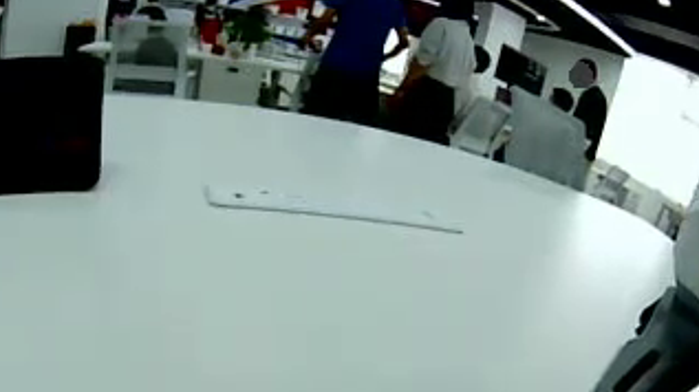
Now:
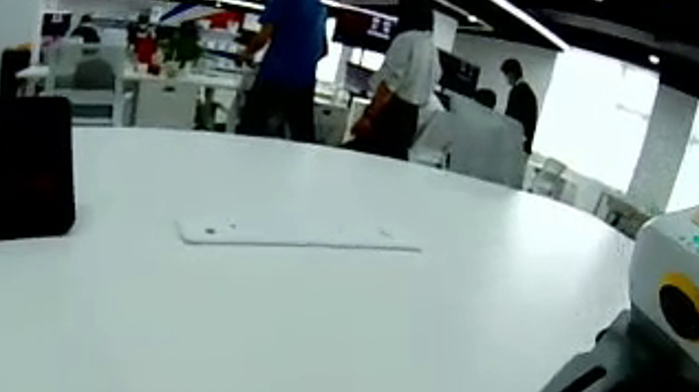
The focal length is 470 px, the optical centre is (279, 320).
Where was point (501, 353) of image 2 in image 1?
[534, 343]
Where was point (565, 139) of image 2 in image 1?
[630, 147]
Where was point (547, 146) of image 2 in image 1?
[612, 154]
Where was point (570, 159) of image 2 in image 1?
[633, 169]
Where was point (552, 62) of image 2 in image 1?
[620, 68]
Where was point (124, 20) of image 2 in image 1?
[192, 2]
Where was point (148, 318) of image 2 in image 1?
[156, 272]
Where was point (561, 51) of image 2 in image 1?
[628, 57]
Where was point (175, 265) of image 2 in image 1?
[196, 225]
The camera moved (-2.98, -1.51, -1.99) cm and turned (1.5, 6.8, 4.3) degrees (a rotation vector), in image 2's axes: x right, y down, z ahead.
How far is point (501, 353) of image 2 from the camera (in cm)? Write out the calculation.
Match in image 1: (534, 343)
Lens distortion: too large to triangulate
Depth by eye ~ 37.3 cm
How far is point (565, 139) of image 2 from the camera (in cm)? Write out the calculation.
Match in image 1: (630, 147)
Lens distortion: too large to triangulate
Depth by eye ~ 502.1 cm
